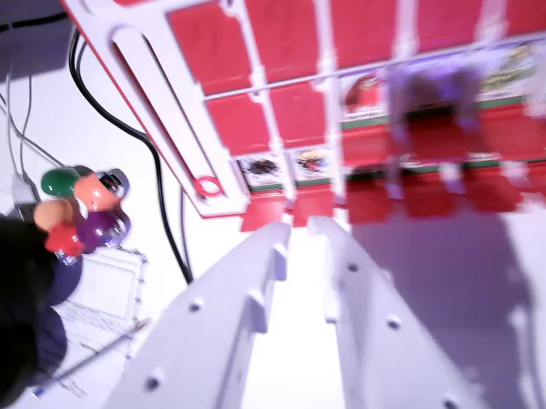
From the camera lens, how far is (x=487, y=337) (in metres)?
0.19

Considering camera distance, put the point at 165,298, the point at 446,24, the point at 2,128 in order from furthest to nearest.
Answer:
the point at 2,128 > the point at 165,298 > the point at 446,24

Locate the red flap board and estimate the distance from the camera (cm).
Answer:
[299, 95], 14.2 cm

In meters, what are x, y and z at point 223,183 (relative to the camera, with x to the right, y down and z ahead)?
(-0.033, -0.006, 0.189)

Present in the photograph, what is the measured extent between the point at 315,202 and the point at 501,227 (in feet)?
0.38

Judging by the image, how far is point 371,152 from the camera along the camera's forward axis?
0.452 ft

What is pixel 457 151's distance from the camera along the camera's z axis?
0.13 m

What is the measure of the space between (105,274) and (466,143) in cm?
27.1

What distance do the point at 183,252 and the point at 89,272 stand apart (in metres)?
0.09

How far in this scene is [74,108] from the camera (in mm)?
253

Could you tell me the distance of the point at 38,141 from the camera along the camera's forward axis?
0.26m

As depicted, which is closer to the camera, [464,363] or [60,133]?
[464,363]

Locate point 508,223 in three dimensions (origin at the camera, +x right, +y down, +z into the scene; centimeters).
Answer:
(14.4, 1.9, 18.2)

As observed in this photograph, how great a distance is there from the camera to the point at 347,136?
156 millimetres

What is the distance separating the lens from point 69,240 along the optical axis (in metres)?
0.23

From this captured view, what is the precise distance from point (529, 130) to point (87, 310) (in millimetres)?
326

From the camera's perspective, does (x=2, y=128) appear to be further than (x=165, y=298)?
Yes

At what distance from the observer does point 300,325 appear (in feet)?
0.70

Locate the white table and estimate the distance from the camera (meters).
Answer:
(76, 145), 0.253 meters
